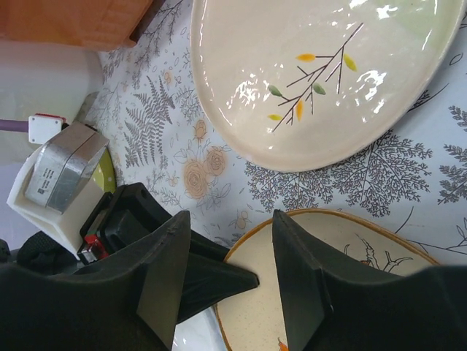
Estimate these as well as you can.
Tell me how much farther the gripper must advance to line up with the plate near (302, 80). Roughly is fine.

11 cm

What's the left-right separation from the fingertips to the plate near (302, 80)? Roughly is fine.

5 cm to the right

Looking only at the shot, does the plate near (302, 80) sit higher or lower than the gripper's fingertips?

higher

